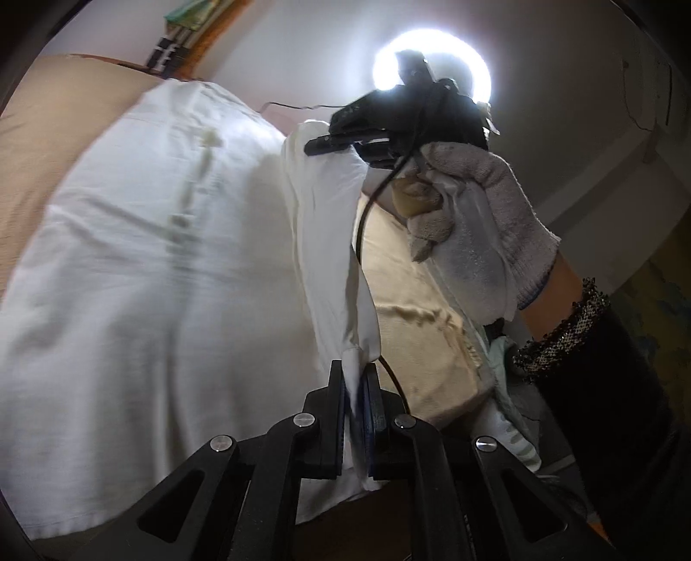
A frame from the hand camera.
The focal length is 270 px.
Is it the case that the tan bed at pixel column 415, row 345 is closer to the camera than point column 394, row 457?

no

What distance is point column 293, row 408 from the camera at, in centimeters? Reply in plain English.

The distance between the lens and point column 293, row 408 is 14 cm.

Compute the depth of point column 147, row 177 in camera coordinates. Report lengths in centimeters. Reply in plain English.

In camera coordinates, point column 147, row 177 has a depth of 15 cm.

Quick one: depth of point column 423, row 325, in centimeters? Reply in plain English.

In this image, the depth of point column 423, row 325 is roughly 41 cm.

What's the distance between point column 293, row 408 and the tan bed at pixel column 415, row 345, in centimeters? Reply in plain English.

The 3D distance between point column 293, row 408 and the tan bed at pixel column 415, row 345 comes to 24 cm.

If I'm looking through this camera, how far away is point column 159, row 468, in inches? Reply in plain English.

Point column 159, row 468 is at a depth of 3 in.

